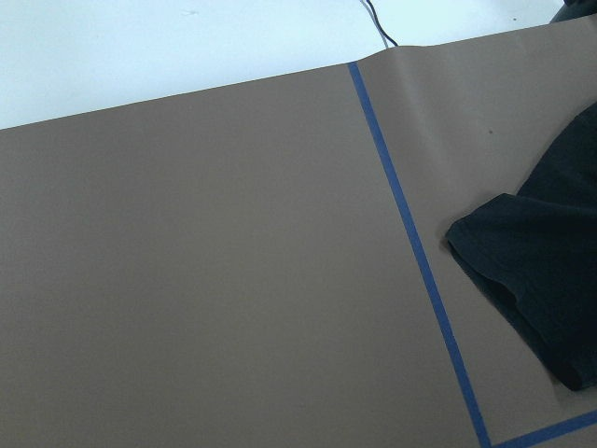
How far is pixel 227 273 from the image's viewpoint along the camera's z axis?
1.312ft

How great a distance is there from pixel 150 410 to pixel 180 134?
257mm

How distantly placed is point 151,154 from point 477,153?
333 millimetres

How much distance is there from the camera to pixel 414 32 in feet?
2.051

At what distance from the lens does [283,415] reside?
36.8cm

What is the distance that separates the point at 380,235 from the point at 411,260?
0.038 metres

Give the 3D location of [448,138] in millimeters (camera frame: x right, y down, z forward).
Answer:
(157, -92, 456)

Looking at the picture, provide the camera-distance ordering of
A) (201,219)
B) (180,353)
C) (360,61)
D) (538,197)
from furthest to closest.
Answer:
(360,61)
(538,197)
(201,219)
(180,353)

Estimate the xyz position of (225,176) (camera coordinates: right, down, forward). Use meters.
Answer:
(-0.073, -0.049, 0.428)

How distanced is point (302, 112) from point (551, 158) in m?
0.266

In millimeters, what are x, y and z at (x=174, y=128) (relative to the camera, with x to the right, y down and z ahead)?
(-126, -99, 439)

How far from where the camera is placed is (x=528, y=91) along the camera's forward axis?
0.480m

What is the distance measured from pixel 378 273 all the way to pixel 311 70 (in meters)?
0.230

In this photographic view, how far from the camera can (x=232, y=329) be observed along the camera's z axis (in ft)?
1.266

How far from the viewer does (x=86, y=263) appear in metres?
0.395

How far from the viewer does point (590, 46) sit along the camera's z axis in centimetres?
50.3

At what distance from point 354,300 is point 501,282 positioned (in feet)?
0.452

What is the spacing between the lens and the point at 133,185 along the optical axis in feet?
1.375

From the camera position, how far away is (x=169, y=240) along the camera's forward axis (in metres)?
0.406

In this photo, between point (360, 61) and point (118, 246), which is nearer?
point (118, 246)

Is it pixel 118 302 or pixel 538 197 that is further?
pixel 538 197

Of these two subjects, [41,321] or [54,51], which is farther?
[54,51]

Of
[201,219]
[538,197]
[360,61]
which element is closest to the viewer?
[201,219]
